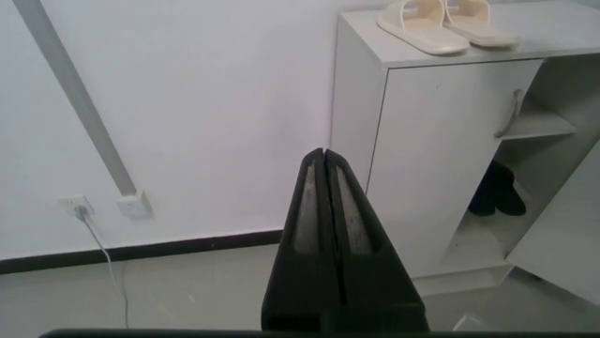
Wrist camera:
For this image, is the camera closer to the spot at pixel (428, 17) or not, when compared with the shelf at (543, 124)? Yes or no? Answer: Yes.
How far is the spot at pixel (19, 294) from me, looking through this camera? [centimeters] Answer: Roughly 88.9 cm from the viewpoint.
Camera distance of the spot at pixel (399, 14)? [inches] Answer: The spot at pixel (399, 14) sits about 18.1 in away.
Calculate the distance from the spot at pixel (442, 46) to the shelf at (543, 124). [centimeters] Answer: 42.2 cm
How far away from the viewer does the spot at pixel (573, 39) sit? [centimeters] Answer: About 47.1 cm.
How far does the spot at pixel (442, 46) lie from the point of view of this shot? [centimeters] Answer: Maybe 40.7 cm.
